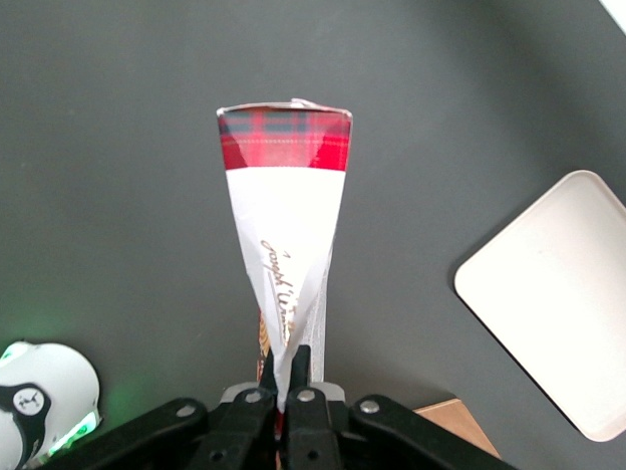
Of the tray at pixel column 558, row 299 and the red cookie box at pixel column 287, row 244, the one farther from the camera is the tray.
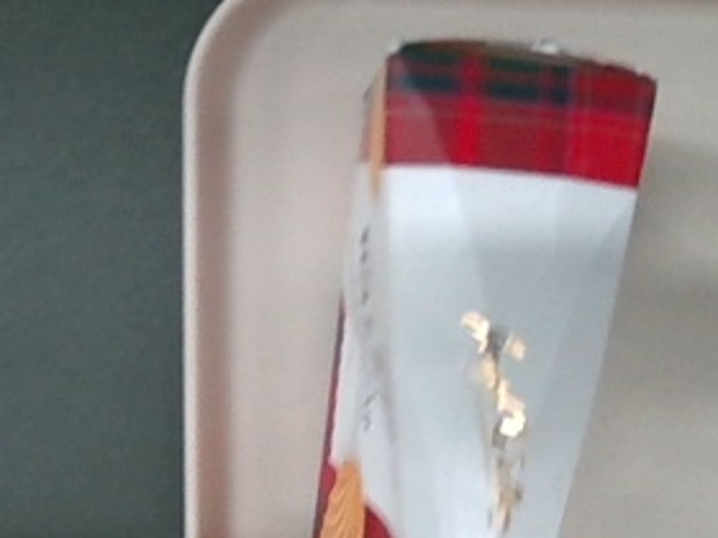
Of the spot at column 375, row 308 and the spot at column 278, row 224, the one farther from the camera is the spot at column 278, row 224.
